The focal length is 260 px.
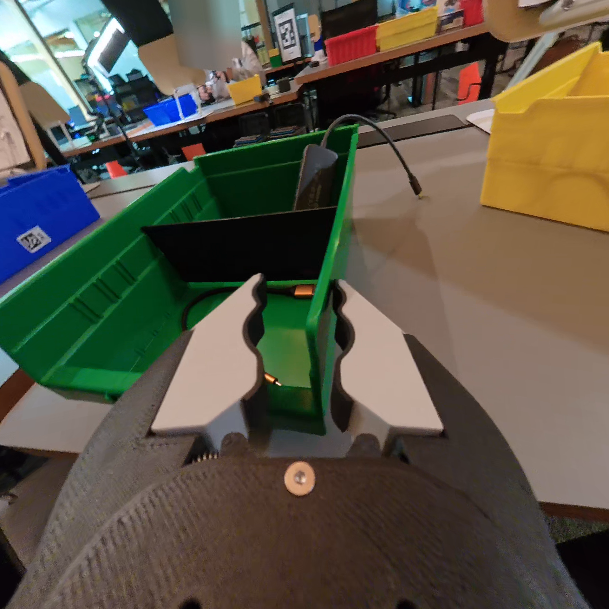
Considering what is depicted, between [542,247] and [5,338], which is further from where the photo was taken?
[542,247]

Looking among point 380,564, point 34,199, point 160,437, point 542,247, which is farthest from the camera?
point 34,199

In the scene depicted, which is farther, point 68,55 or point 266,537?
point 68,55

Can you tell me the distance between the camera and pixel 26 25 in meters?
4.498

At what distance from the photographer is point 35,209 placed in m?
0.448

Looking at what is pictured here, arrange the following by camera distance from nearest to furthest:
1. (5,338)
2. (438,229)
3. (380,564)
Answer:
1. (380,564)
2. (5,338)
3. (438,229)

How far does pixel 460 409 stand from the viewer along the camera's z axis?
6.7 centimetres

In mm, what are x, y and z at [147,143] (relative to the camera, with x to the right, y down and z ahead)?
(-1154, -1185, 1877)

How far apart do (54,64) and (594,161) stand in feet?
26.799

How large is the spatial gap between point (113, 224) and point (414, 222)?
31.3cm

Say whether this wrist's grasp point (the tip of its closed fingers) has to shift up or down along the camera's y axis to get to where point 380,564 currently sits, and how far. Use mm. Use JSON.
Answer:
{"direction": "down", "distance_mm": 55}

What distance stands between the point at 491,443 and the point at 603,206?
0.289 meters

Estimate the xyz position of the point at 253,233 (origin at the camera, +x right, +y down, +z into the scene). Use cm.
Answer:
(-4.6, -6.3, 23.0)

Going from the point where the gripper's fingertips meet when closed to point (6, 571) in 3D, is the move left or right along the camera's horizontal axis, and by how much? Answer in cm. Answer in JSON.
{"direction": "left", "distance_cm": 34.5}

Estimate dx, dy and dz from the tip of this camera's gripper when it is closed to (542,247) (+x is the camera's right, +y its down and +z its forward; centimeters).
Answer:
(21.8, -3.8, 8.1)

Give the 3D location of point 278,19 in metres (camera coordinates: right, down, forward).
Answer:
(-0.199, -2.221, 1.992)

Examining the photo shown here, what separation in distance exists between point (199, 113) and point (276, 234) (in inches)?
76.17

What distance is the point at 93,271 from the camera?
0.689ft

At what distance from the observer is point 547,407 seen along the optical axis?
14.8cm

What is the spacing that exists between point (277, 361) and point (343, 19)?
9.532 ft

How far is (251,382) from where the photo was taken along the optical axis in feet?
0.243

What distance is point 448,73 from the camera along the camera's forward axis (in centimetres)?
412.3

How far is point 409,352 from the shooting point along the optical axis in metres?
0.085

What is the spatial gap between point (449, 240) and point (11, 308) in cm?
36.4

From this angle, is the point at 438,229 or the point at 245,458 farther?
the point at 438,229

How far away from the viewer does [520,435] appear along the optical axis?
0.141 metres

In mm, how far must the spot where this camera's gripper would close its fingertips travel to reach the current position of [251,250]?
112
